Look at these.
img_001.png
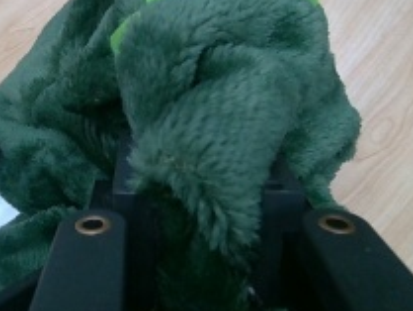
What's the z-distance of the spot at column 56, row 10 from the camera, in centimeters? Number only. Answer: 36.8
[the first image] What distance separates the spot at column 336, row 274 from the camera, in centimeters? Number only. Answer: 6.1
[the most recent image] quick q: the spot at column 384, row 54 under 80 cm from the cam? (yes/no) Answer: yes
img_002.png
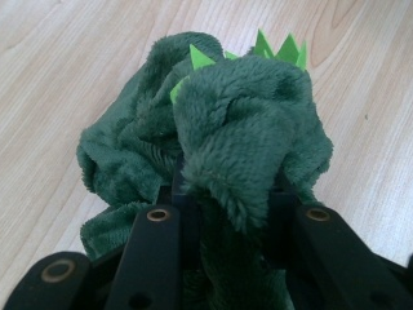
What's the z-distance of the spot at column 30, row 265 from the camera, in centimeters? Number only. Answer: 18.7
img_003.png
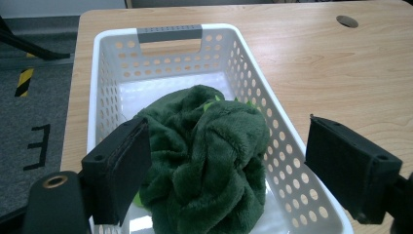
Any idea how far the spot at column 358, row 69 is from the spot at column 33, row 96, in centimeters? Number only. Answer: 123.6
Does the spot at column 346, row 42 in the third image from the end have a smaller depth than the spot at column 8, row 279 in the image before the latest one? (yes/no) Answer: no
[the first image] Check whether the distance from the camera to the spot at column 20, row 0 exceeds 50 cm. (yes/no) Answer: no
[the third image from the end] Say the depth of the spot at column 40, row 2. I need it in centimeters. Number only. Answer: 37.1
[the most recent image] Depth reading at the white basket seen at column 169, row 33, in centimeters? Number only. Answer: 25.9
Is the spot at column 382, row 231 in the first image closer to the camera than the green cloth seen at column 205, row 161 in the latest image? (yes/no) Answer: no
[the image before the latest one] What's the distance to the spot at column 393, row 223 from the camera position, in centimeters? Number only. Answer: 19.9
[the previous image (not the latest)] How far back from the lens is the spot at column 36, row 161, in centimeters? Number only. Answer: 19.9
